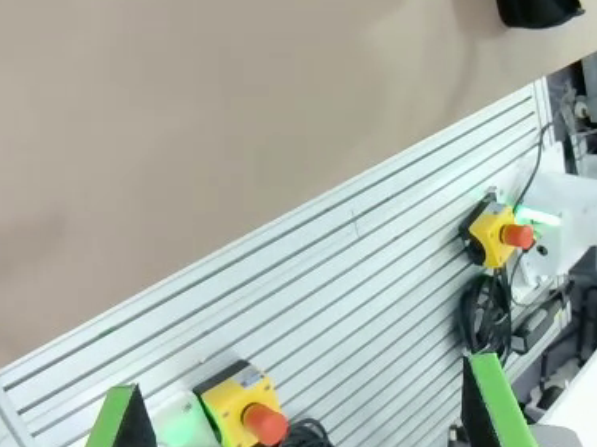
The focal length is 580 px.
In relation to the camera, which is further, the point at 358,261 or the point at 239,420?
the point at 358,261

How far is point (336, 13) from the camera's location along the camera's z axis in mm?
511

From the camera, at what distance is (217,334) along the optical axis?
652mm

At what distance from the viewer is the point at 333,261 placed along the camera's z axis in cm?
74.0

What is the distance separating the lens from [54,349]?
0.537m

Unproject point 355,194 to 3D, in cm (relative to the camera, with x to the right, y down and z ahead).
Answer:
(7.4, -3.7, 74.8)

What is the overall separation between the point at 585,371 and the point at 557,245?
347 mm

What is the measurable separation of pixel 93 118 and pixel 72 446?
0.366 m

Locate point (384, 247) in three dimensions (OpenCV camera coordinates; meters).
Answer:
(0.119, 0.033, 0.793)

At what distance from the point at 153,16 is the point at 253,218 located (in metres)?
0.187

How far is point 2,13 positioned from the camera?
339mm

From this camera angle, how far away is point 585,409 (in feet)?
3.594

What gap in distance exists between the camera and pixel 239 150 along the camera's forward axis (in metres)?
0.473

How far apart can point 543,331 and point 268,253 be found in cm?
66.8

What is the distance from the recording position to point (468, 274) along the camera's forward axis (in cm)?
92.9

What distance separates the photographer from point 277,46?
1.575 ft

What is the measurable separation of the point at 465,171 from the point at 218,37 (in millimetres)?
548

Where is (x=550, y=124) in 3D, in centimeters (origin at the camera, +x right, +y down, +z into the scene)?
(48.0, -18.8, 102.4)

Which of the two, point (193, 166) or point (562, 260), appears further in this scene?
point (562, 260)

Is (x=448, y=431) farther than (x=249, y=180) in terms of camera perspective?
Yes

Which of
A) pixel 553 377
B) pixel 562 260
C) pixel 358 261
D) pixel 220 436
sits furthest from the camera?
pixel 553 377

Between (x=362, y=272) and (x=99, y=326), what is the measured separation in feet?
1.185

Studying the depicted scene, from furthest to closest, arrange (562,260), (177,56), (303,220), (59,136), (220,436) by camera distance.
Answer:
(562,260), (303,220), (220,436), (177,56), (59,136)
